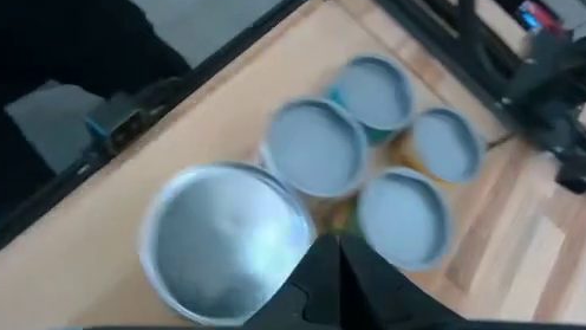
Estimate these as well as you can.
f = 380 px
Q: Distance from camera: which is greater, the point at 70,208 or the point at 455,96?
1) the point at 70,208 2) the point at 455,96
A: 2)
Q: what depth is the point at 327,275 at
1) 7.6 cm 2) 12.2 cm
A: 1)
Q: At what distance from the camera does the point at 265,218 appear?
1) 89.1 cm 2) 24.4 cm 3) 37.6 cm 4) 57.9 cm
A: 2)
Q: Relative to the camera, is the point at 467,256 nearer than the point at 60,153?
1) Yes 2) No
A: 1)
Q: Give me the range from the camera to the point at 269,232.
1) 15.4 cm 2) 24.4 cm 3) 38.6 cm
A: 2)
Q: dist the point at 60,153 to the point at 70,208?
1) 76.3 cm 2) 114.3 cm
A: 1)
